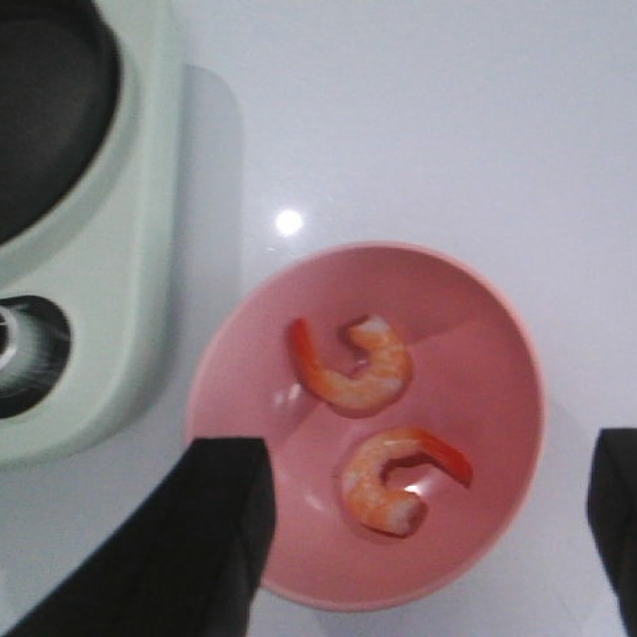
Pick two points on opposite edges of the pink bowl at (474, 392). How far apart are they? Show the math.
True span ≈ 12.9 cm
Opposite edges: (293, 266), (455, 577)
Span in pixels = √((455 - 293)² + (577 - 266)²) = 351 px
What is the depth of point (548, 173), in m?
0.33
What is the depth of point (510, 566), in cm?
26.9
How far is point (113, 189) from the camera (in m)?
0.29
